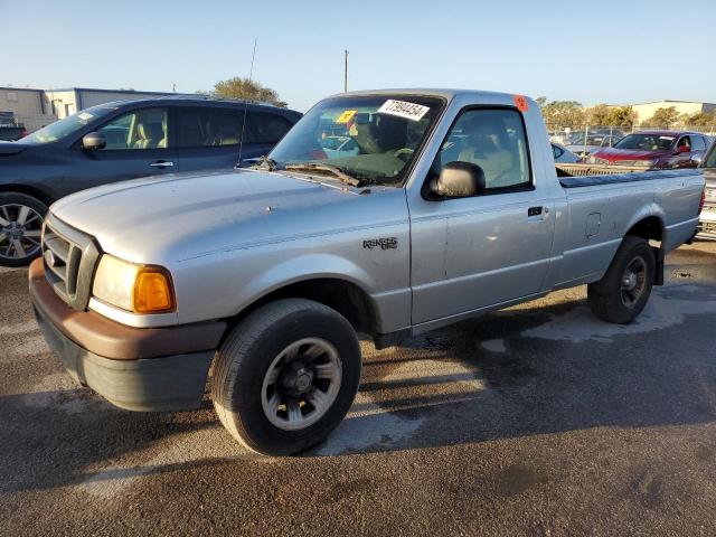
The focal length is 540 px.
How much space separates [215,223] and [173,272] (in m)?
0.32

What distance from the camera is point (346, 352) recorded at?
2.79 m

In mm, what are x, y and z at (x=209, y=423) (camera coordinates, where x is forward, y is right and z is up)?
(3057, -838, -876)

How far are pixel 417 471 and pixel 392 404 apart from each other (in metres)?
0.67

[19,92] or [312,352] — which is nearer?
[312,352]

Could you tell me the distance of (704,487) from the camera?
262 cm

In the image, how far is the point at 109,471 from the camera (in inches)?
102

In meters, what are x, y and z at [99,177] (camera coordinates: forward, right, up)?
(5.85, -2.80, 0.99)

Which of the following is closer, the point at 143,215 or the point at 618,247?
the point at 143,215

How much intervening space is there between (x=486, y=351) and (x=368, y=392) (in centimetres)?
116

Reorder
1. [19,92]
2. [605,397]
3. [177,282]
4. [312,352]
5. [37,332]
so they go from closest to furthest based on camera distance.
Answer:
[177,282]
[312,352]
[605,397]
[37,332]
[19,92]

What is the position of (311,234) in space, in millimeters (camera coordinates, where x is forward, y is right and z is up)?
(2586, -222, 163)

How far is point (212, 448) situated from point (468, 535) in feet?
4.45

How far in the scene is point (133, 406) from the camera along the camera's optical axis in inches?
92.0

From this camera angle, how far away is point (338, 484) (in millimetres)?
2557

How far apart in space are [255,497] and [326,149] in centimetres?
218

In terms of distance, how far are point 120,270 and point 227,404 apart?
753mm

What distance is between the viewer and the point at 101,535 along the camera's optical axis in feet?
7.22

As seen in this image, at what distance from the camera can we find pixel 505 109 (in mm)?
3670

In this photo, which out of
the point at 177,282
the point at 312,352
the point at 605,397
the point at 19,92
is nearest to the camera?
the point at 177,282

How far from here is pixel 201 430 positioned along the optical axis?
2.98 metres

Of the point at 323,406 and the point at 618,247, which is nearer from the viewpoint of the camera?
the point at 323,406

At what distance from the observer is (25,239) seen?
224 inches
